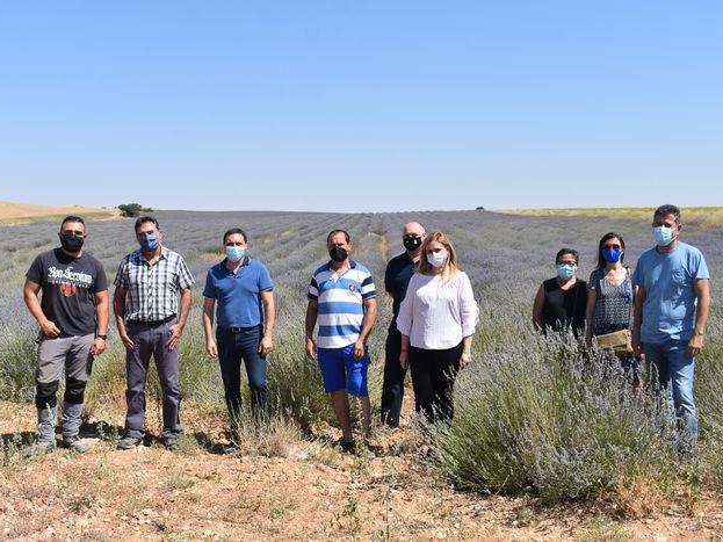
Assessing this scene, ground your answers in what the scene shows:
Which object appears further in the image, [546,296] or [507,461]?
[546,296]

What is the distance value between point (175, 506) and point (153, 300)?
4.93 ft

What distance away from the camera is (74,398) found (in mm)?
4580

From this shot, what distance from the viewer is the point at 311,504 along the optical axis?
12.2ft

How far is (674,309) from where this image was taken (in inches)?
157

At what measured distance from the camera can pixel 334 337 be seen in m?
4.53

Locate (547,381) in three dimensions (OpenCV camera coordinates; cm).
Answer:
(109, 65, 385)

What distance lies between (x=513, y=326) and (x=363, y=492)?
340 centimetres

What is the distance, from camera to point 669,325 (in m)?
3.98

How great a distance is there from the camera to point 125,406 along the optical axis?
18.9ft

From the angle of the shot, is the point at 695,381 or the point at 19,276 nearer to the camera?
the point at 695,381

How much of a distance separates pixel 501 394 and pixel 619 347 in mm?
1017

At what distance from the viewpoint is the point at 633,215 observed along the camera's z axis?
167 feet

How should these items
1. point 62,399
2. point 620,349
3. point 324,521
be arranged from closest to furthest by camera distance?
1. point 324,521
2. point 620,349
3. point 62,399

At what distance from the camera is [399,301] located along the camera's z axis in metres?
5.12

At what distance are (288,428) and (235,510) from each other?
1.10 m

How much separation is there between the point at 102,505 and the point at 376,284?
7.13 m

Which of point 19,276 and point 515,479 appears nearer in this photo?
point 515,479

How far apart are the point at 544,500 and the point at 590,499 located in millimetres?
235

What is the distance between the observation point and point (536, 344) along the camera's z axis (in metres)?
4.24

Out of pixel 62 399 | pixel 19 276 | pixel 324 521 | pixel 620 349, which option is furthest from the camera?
pixel 19 276

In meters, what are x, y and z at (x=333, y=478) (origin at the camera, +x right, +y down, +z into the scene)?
(-0.18, 1.34, 4.21)

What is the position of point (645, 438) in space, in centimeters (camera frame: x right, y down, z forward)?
(151, 89, 348)
